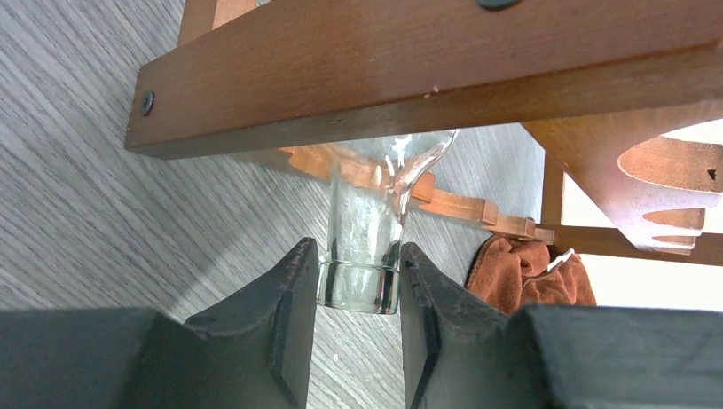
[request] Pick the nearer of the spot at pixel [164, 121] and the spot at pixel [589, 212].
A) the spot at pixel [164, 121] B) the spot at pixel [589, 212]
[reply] A) the spot at pixel [164, 121]
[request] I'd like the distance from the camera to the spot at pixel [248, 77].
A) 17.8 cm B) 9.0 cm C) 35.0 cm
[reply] B) 9.0 cm
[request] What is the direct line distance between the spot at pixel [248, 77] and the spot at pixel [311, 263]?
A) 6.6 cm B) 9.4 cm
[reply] A) 6.6 cm
